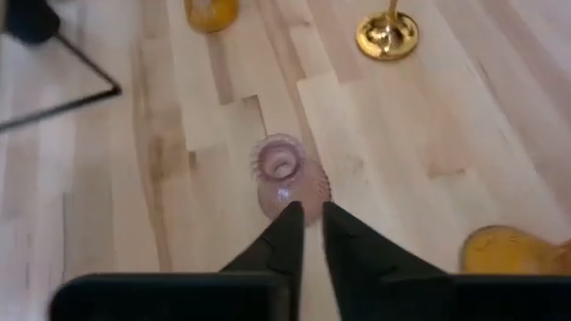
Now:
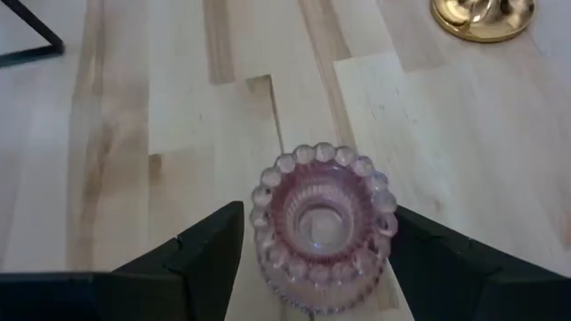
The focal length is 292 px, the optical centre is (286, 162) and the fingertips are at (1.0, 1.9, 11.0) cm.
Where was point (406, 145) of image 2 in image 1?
[341, 130]
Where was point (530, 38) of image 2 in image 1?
[416, 55]
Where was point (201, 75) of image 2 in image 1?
[213, 100]
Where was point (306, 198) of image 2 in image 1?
[276, 160]
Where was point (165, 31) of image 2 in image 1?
[185, 72]
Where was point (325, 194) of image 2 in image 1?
[284, 157]
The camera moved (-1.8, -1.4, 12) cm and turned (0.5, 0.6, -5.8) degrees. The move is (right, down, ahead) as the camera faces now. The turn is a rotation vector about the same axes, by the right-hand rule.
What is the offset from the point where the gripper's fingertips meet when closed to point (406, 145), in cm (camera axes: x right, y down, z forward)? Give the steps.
In image 1: (341, 130)
Lens distortion: small
Corrected for the turn = (341, 130) rotated by (-0.5, -0.6, 5.8) degrees = (341, 138)
Parallax in x = 341 − 406 = -65 px
Pixels from centre = 341 − 286 = 55 px
Depth = (focal length × move right − pixels from centre × move ahead) ÷ parallax = (292 × (-1.8) − 55 × 12) ÷ (-65) = (-525.6 − 660) ÷ (-65) = -1185.6 ÷ (-65) = 18.2 cm
Right of the camera = (x − centre x) × depth ÷ focal length = (406 − 286) × 18.2 ÷ 292 = 7.5 cm
Down from the camera = (y − centre y) × depth ÷ focal length = (145 − 162) × 18.2 ÷ 292 = -1.1 cm
From the fingertips = (right, down, depth) − fingertips = (7.5, -1.1, 18.2) − (1.0, 1.9, 11.0) = (6.5, -3.0, 7.2) cm
Between the fingers? no
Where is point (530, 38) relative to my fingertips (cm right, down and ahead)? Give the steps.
In image 1: (416, 55)
Lens distortion: small
Corrected for the turn = (416, 55) rotated by (-0.5, -0.6, 5.8) degrees = (422, 72)
Parallax in x = 422 − 530 = -108 px
Pixels from centre = 422 − 286 = 136 px
Depth = (focal length × move right − pixels from centre × move ahead) ÷ parallax = (292 × (-1.8) − 136 × 12) ÷ (-108) = (-525.6 − 1632) ÷ (-108) = -2157.6 ÷ (-108) = 20.0 cm
Right of the camera ≈ 16.9 cm
Down from the camera ≈ -8.7 cm
From the fingertips = (right, down, depth) − fingertips = (16.9, -8.7, 20.0) − (1.0, 1.9, 11.0) = (15.9, -10.6, 9.0) cm
Between the fingers? no
